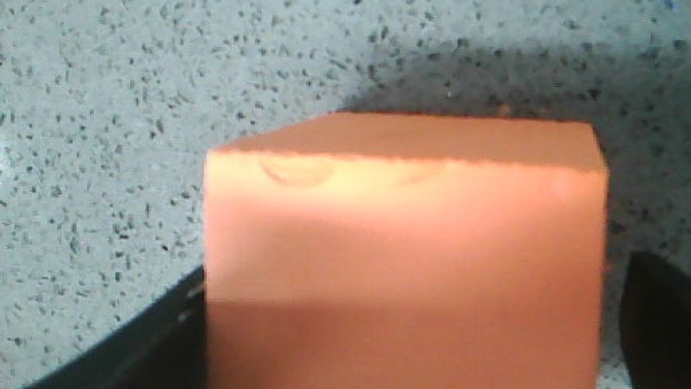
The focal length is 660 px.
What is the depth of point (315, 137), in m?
0.114
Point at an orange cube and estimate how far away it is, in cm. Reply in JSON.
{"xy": [403, 291], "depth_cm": 9.6}
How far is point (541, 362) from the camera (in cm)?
9.3
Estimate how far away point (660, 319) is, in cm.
10.0
